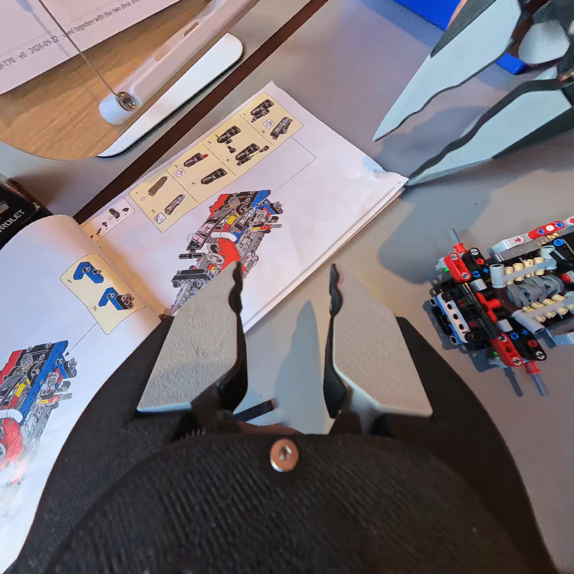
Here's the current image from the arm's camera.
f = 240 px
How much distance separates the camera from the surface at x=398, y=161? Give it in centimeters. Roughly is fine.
24 cm

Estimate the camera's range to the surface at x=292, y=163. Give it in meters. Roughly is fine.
0.25 m

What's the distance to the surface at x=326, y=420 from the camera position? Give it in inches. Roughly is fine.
7 in

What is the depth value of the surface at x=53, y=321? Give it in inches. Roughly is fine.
8 in

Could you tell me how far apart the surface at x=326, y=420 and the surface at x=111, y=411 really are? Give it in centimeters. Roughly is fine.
16 cm

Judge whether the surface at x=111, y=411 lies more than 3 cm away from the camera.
yes

